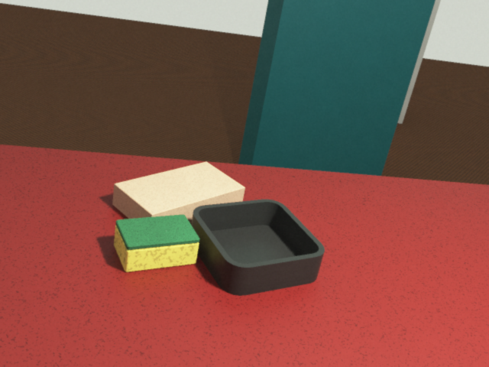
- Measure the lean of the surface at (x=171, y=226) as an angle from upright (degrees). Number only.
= 90
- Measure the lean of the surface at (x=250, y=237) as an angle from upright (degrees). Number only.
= 90
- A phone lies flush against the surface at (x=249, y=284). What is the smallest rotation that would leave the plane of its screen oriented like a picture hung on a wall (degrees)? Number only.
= 0
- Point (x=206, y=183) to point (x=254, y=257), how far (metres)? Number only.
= 0.15
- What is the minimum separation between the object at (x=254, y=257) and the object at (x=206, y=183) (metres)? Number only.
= 0.02
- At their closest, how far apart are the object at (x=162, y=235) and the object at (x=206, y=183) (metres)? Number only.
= 0.01
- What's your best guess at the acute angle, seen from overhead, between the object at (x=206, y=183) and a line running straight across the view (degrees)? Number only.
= 43
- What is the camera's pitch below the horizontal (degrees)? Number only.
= 27
